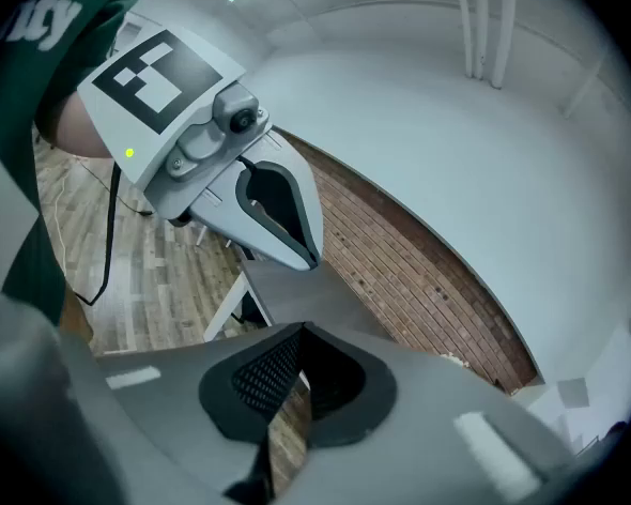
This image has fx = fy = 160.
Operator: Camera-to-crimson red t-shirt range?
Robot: not visible
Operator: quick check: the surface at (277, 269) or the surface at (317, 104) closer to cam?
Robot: the surface at (277, 269)
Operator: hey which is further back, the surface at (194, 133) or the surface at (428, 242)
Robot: the surface at (428, 242)
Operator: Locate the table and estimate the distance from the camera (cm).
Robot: (298, 291), 74.0cm
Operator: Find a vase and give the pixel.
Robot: not in view
